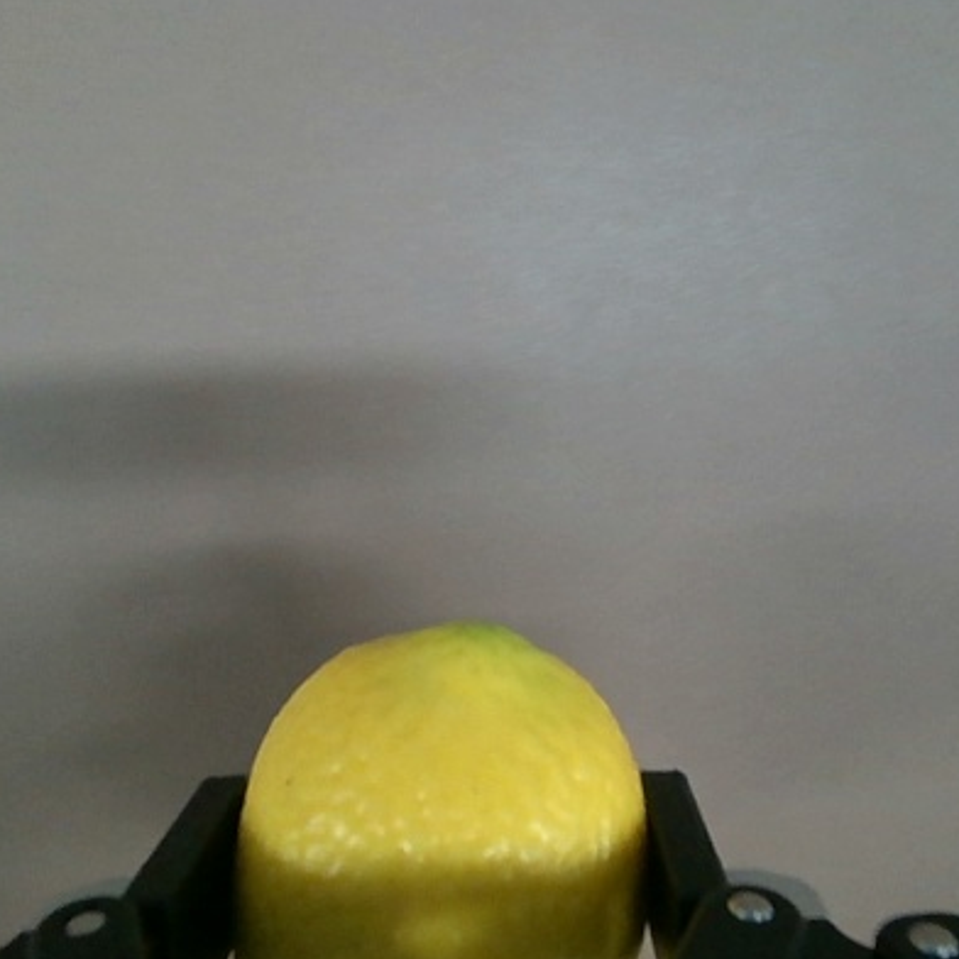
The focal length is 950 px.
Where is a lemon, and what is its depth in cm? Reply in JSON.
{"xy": [439, 857], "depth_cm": 11.6}
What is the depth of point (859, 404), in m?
0.276
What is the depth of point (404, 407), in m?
0.266
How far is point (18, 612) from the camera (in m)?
0.261
